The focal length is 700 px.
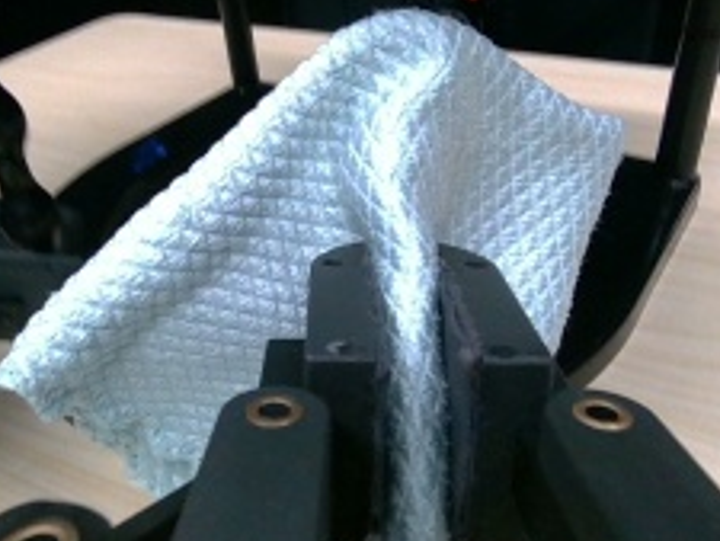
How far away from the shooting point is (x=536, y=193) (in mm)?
119

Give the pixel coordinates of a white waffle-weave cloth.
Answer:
(324, 187)

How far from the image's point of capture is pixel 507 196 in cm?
11.6

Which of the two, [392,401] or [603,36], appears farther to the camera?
[603,36]

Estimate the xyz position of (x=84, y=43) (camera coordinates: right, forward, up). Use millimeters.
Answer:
(-227, 556, 187)

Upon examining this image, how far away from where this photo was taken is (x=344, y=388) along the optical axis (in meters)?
0.071

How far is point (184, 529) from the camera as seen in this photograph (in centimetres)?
5.3

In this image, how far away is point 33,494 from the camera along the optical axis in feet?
0.688

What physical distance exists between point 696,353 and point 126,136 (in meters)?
0.324

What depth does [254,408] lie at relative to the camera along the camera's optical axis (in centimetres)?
6.7

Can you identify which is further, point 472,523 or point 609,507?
point 472,523

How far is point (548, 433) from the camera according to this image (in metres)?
0.067

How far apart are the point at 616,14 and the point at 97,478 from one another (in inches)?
55.29

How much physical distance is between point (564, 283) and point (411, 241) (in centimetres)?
4.7

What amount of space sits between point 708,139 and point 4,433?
1.130 ft

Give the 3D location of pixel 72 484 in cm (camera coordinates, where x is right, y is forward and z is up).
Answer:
(-8.9, 21.1, -6.6)

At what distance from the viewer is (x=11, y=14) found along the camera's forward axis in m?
1.135

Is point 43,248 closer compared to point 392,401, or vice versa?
point 392,401
